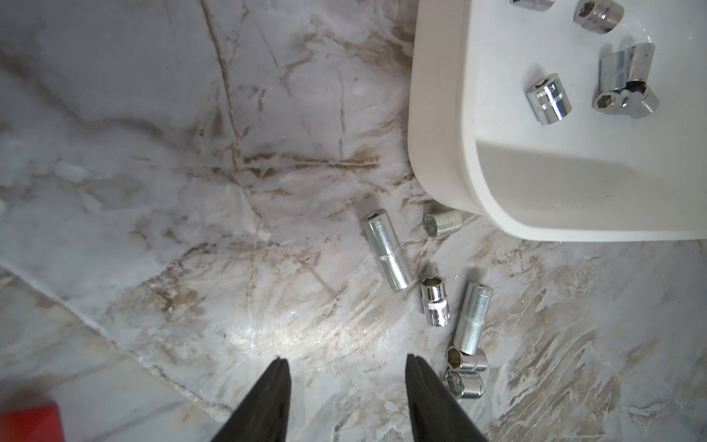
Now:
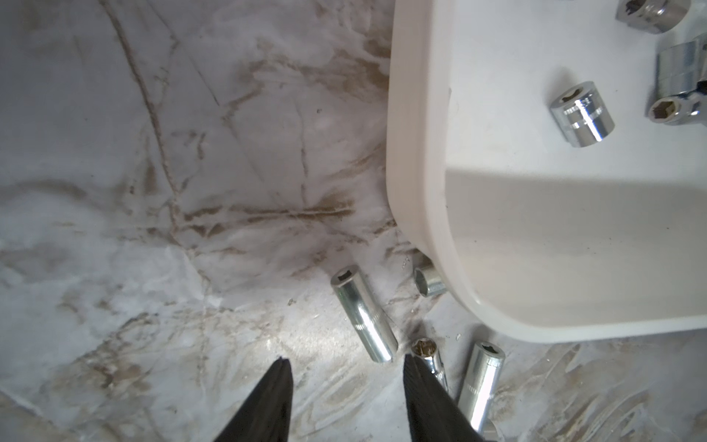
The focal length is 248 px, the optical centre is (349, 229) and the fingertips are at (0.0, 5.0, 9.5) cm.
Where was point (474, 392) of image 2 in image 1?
[469, 320]
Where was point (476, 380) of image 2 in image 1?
[471, 310]
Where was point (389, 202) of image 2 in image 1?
[409, 158]
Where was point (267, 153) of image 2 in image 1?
[314, 110]
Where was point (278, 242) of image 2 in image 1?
[318, 187]
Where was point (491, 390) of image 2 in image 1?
[483, 319]
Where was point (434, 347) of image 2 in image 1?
[439, 281]
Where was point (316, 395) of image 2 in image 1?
[343, 324]
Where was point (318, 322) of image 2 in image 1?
[348, 258]
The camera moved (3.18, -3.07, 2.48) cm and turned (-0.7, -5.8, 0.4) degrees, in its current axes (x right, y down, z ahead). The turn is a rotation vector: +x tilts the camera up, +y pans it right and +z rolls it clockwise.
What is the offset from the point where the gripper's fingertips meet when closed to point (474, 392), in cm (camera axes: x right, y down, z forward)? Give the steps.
Match in image 1: (469, 320)
Lens distortion: small
Corrected for the turn = (469, 320) rotated by (0.7, 5.8, -0.4) degrees = (502, 321)
Parallax in y = 321 - 392 = -71 px
Pixels from centre = 321 - 229 = 92 px
Depth = (focal length · move down - pixels from centre · move ahead) / parallax = (248 · (-3.07) - 92 · 2.48) / (-71) = (-761.36 - 228.16) / (-71) = -989.52 / (-71) = 13.9 cm
Right of the camera ≈ 7.0 cm
Down from the camera ≈ 8.5 cm
From the fingertips = (right, down, depth) - fingertips = (7.0, 8.5, 13.9) - (0.0, 5.0, 9.5) = (7.0, 3.5, 4.4) cm
Between the fingers? no
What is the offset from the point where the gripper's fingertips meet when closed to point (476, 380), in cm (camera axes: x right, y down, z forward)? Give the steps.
Match in image 1: (471, 310)
Lens distortion: small
Corrected for the turn = (471, 310) rotated by (0.7, 5.8, -0.4) degrees = (504, 310)
Parallax in y = 310 - 380 = -70 px
Pixels from centre = 310 - 229 = 81 px
Depth = (focal length · move down - pixels from centre · move ahead) / parallax = (248 · (-3.07) - 81 · 2.48) / (-70) = (-761.36 - 200.88) / (-70) = -962.24 / (-70) = 13.7 cm
Right of the camera ≈ 7.0 cm
Down from the camera ≈ 7.8 cm
From the fingertips = (right, down, depth) - fingertips = (7.0, 7.8, 13.7) - (0.0, 5.0, 9.5) = (7.0, 2.8, 4.2) cm
Between the fingers? no
